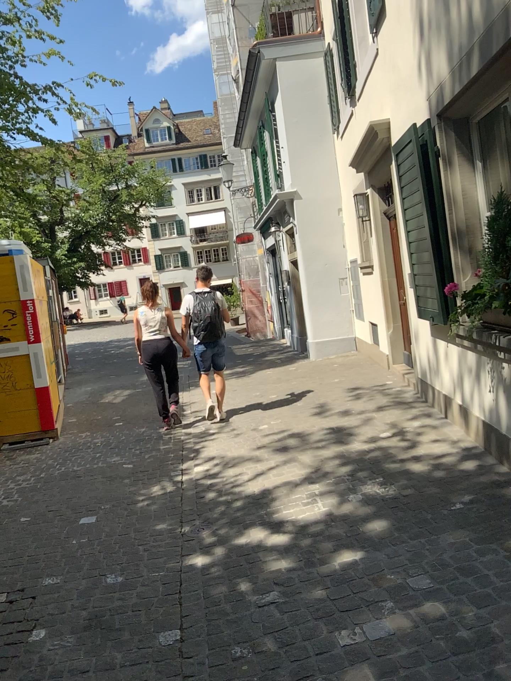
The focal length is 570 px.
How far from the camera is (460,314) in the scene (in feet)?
13.9

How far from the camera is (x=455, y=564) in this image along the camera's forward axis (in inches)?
103

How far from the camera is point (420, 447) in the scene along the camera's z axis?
428 cm

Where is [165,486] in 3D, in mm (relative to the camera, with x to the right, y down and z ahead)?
(-708, 1148, 4395)

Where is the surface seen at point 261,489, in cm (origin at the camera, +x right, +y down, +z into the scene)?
(3, 108, 404)

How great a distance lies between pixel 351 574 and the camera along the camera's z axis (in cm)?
270

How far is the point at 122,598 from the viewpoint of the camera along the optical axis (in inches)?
112

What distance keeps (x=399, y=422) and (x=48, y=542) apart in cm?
298

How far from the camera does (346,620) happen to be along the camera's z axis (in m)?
2.37

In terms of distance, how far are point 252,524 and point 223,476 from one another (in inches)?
39.2

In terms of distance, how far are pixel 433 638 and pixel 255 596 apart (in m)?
0.86

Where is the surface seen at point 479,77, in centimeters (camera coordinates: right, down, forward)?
(128, -151, 328)

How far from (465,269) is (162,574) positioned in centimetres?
293

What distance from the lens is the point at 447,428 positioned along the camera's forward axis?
458cm

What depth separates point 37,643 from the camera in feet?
8.37

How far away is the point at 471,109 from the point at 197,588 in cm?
342

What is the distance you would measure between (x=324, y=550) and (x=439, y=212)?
2562 mm

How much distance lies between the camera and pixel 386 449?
14.4 ft
